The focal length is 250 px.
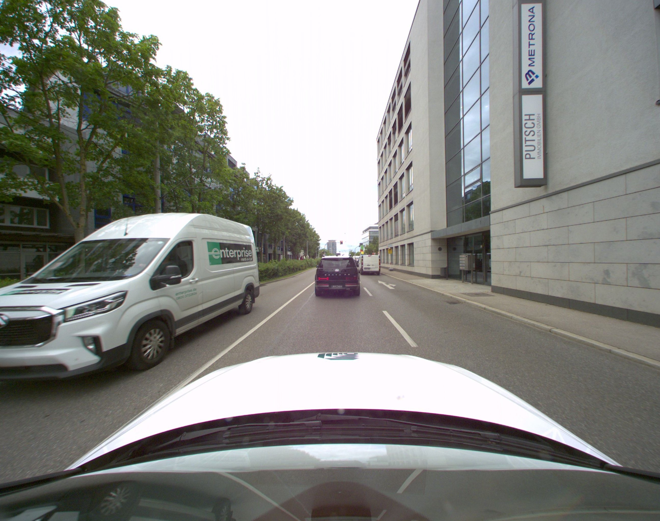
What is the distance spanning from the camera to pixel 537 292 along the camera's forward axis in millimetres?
7916

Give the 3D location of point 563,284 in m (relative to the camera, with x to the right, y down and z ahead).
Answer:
(6.49, 0.71, 7.00)

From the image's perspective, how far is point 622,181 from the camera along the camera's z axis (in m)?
5.50

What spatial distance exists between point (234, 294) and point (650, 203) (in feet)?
30.8

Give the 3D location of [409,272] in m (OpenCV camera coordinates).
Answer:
(6.84, 1.18, 22.62)

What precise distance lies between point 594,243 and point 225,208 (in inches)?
998

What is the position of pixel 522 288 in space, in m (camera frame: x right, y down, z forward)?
(6.52, 1.02, 8.59)

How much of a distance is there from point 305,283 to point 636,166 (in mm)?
14922

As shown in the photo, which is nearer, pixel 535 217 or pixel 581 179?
pixel 581 179

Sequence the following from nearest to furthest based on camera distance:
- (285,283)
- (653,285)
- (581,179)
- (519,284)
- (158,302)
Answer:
(158,302), (653,285), (581,179), (519,284), (285,283)

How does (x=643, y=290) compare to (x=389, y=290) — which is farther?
(x=389, y=290)

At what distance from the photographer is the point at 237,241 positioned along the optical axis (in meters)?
7.00

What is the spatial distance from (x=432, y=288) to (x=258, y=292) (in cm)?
828

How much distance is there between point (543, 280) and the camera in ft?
25.2

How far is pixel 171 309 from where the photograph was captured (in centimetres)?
412

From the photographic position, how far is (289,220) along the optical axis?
4308 centimetres

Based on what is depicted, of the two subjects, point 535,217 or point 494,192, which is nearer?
point 535,217

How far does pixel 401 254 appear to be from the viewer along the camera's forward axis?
2590 cm

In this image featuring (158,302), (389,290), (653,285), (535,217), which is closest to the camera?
(158,302)

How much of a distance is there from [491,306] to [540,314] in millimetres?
1211

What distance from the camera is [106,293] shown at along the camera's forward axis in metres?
3.43

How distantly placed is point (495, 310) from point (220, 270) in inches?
289

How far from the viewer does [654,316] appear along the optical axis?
4.96 meters
